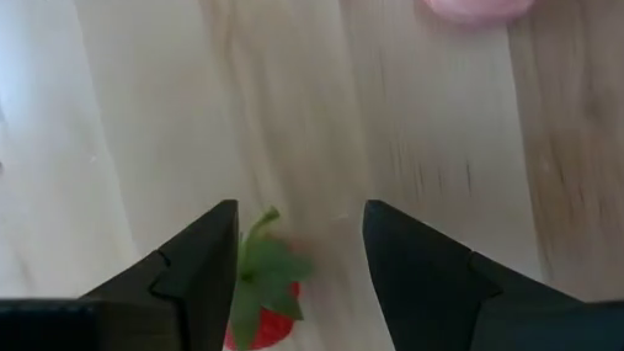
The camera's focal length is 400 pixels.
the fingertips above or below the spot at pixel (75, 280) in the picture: Above.
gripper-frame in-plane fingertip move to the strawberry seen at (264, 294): Left: 0.5 inches; down: 1.2 inches.
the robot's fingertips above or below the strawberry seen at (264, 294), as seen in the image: Above.
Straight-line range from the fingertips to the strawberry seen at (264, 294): 1.4 inches.
